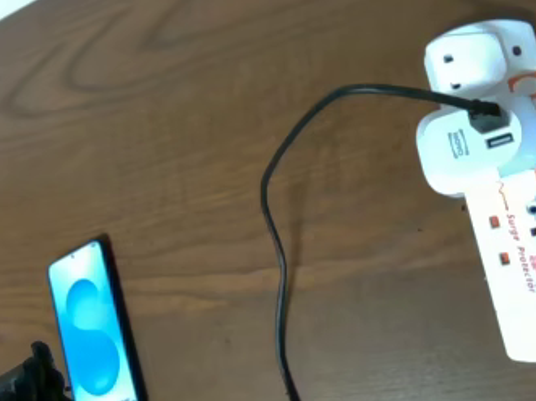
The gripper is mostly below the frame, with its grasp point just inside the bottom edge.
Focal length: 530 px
the phone located at (107, 385) L/R of the fingertips: left
fingertip approach distance the phone located at (107, 385): 26.3 centimeters
